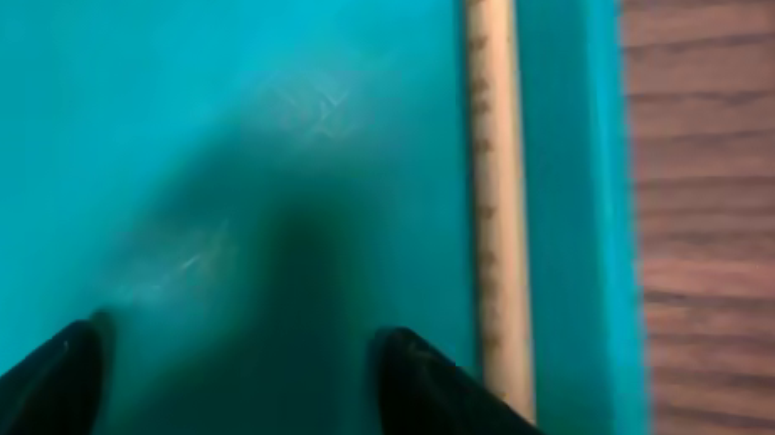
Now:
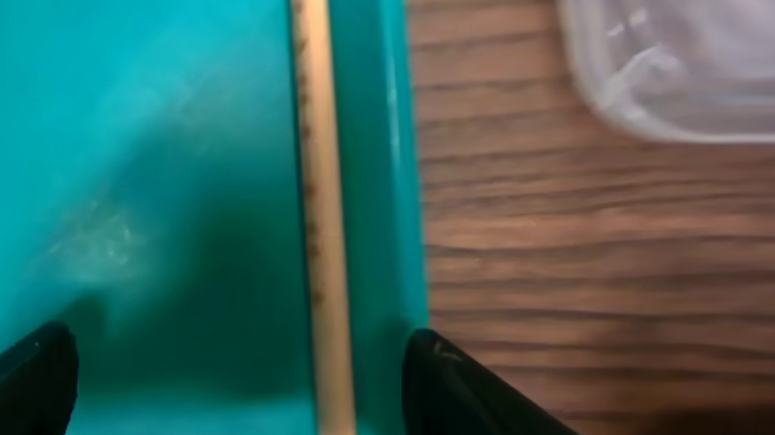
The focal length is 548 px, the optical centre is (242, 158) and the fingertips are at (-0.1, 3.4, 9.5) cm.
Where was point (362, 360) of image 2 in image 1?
[551, 422]
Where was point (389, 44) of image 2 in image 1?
[602, 42]
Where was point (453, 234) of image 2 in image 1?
[653, 274]
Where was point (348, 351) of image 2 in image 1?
[533, 409]
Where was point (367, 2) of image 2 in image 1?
out of view
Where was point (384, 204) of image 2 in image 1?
[590, 234]
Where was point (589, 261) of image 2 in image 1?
out of view
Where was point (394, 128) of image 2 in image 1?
[602, 141]
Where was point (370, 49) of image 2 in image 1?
[568, 50]
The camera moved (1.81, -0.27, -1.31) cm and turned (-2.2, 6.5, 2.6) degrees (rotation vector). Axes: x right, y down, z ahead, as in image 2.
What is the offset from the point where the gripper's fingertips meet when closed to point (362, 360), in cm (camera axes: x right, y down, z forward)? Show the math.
Same point in image 1: (551, 422)
Lens distortion: small
Corrected for the turn = (551, 422) rotated by (2.2, -6.5, -2.6) degrees = (480, 371)
Shift in x = 480 - 362 = 118 px
Pixels from centre = 480 - 242 = 238 px
Depth = (focal length × move right - pixels from centre × move ahead) / shift = (548 × 1.81 - 238 × (-1.31)) / 118 = (991.88 - (-311.78)) / 118 = 1303.66 / 118 = 11.0 cm
Right of the camera = (x - centre x) × depth / focal length = (362 - 242) × 11.0 / 548 = 2.4 cm
Down from the camera = (y - centre y) × depth / focal length = (360 - 158) × 11.0 / 548 = 4.1 cm
From the fingertips = (right, down, depth) - fingertips = (2.4, 4.1, 11.0) - (-0.1, 3.4, 9.5) = (2.5, 0.7, 1.5) cm
Between the fingers? maybe
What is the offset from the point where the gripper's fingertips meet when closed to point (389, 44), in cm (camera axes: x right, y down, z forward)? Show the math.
Same point in image 1: (602, 42)
Lens distortion: small
Corrected for the turn = (602, 42) rotated by (2.2, -6.5, -2.6) degrees = (516, 14)
Shift in x = 516 - 389 = 127 px
Pixels from centre = 516 - 242 = 274 px
Depth = (focal length × move right - pixels from centre × move ahead) / shift = (548 × 1.81 - 274 × (-1.31)) / 127 = (991.88 - (-358.94)) / 127 = 1350.82 / 127 = 10.6 cm
Right of the camera = (x - centre x) × depth / focal length = (389 - 242) × 10.6 / 548 = 2.8 cm
Down from the camera = (y - centre y) × depth / focal length = (44 - 158) × 10.6 / 548 = -2.2 cm
From the fingertips = (right, down, depth) - fingertips = (2.8, -2.2, 10.6) - (-0.1, 3.4, 9.5) = (2.9, -5.6, 1.1) cm
Between the fingers? no
